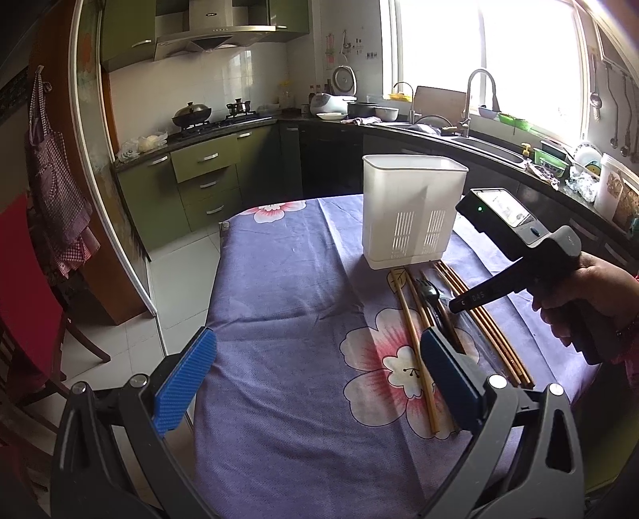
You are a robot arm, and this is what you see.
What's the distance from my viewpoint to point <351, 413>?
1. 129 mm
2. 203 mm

2

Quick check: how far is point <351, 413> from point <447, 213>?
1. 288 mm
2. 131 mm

1

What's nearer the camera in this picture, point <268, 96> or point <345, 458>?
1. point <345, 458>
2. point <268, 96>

1

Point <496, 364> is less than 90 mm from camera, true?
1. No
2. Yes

1

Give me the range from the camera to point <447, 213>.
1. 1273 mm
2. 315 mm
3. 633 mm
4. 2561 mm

2

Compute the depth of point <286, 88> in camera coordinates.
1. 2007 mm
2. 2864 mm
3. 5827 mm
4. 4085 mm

1

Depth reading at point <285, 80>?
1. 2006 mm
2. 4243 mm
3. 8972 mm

1

